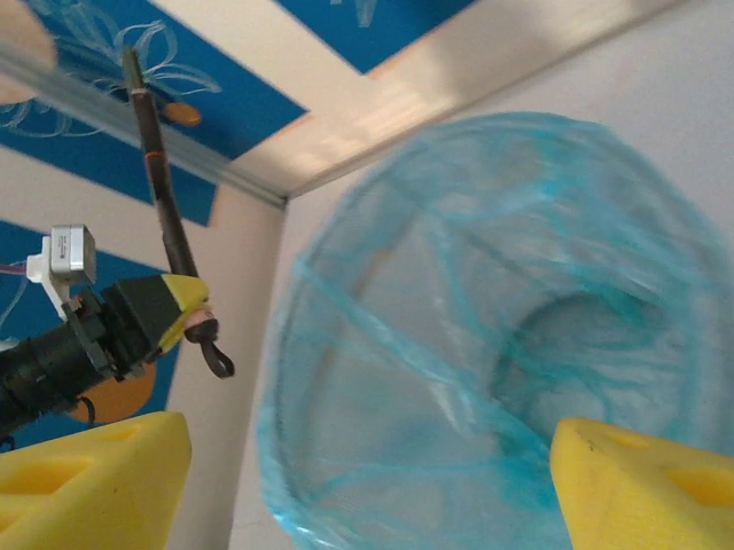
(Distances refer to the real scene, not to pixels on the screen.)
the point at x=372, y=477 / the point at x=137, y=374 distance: 20 cm
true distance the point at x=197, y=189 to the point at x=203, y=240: 10 cm
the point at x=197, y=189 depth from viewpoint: 88 cm
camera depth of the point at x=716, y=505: 7 cm
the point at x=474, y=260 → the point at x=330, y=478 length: 20 cm
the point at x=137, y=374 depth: 36 cm
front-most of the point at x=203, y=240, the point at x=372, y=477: The point at x=372, y=477
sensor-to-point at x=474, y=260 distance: 37 cm
